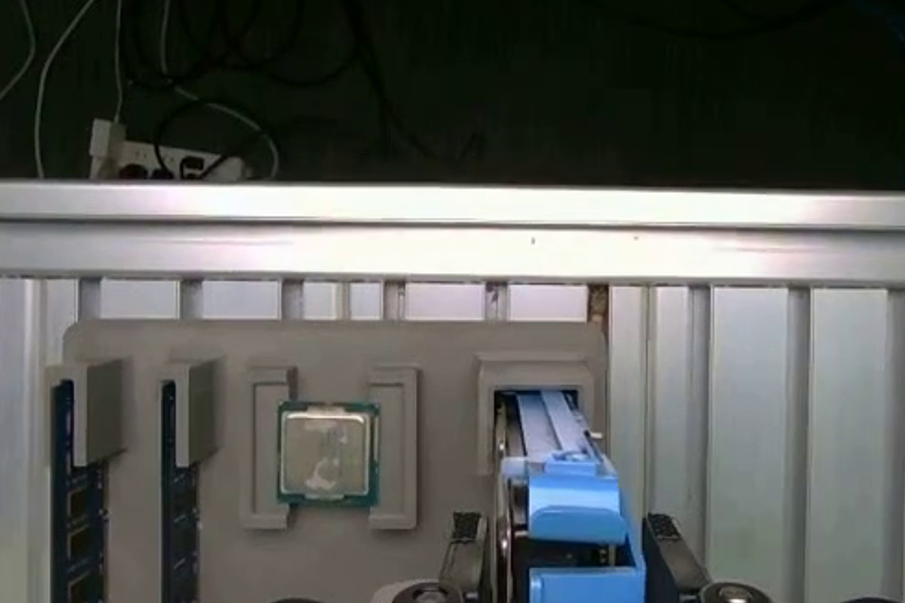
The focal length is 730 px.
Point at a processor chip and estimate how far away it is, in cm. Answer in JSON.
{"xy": [328, 455], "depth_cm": 26.5}
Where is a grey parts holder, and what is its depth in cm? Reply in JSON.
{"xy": [217, 365], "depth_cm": 27.4}
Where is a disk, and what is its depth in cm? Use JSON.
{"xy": [567, 587], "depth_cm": 12.7}
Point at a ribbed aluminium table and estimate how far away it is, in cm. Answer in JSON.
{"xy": [863, 439], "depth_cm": 28.9}
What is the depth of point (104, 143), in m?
1.103
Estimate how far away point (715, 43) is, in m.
1.130
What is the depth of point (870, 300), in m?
0.289
